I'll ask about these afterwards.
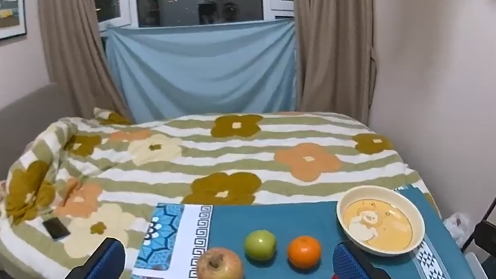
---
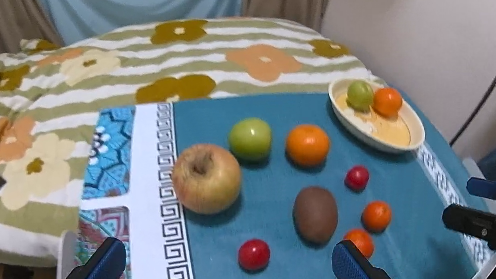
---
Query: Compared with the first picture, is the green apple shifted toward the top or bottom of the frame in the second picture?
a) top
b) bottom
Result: a)
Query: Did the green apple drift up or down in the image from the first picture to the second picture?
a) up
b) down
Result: a)
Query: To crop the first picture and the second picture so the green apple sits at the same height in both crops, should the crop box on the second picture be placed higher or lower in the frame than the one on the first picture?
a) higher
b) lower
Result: a)
